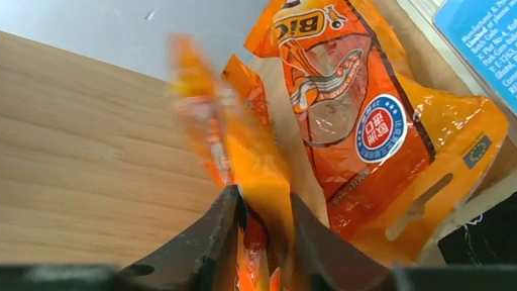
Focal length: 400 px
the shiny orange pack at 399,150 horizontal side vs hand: right
